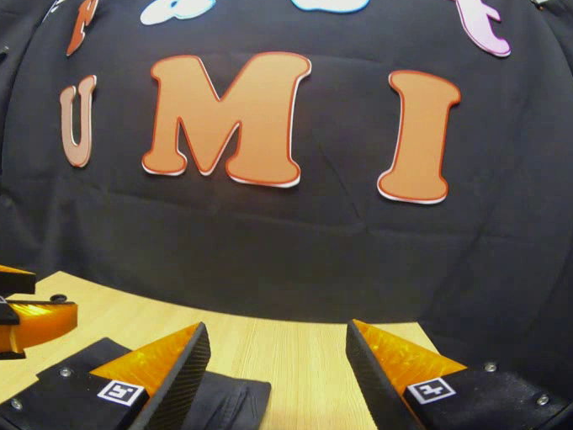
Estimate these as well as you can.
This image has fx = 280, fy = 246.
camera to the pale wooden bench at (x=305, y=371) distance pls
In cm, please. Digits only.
43.7
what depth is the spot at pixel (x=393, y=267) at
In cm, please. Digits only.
55.4
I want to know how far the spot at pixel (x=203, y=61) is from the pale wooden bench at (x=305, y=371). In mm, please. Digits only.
724
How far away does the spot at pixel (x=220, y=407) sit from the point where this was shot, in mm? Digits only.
300
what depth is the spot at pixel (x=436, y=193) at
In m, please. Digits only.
0.485
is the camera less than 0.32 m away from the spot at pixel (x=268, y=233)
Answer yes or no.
No
